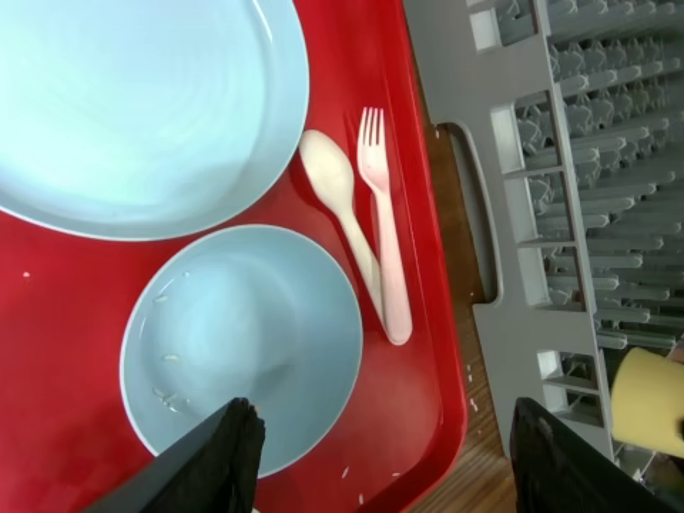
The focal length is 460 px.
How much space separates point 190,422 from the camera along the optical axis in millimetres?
246

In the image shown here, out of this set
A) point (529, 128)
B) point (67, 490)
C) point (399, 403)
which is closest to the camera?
point (67, 490)

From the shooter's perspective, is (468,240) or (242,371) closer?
(242,371)

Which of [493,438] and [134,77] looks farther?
[493,438]

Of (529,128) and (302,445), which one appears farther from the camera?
(529,128)

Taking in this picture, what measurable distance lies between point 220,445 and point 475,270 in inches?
13.25

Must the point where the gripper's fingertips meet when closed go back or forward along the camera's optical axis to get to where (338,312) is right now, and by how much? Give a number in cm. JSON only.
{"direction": "forward", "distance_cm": 17.6}

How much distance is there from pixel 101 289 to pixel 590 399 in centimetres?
33.5

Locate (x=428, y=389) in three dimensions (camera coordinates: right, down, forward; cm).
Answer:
(6.7, 10.2, 34.9)

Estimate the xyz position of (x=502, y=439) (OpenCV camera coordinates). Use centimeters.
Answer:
(14.7, 16.8, 40.8)

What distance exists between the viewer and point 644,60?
497 mm

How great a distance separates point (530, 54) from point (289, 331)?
0.227m

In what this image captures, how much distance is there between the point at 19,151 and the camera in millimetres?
209

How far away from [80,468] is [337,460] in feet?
0.477

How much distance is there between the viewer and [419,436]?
34.3 centimetres

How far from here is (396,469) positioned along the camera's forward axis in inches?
13.02

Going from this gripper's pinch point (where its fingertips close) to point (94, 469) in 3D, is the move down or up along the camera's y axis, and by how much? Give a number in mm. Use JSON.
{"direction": "down", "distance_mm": 65}

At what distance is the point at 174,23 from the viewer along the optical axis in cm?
24.4

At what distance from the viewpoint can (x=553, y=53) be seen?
29.1cm

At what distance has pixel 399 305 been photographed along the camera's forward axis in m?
0.316

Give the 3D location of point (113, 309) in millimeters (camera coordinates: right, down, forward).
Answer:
(-108, 26, 230)

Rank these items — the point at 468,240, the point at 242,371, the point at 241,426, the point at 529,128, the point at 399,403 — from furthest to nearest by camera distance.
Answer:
1. the point at 468,240
2. the point at 399,403
3. the point at 529,128
4. the point at 242,371
5. the point at 241,426

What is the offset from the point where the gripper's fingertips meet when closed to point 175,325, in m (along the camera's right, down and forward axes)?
(-0.092, 0.001, 0.150)

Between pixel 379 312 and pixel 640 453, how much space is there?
269 mm

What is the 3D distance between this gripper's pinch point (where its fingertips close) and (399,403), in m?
0.250

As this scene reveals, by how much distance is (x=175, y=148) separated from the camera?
24.5cm

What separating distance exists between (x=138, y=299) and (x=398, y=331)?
6.42 inches
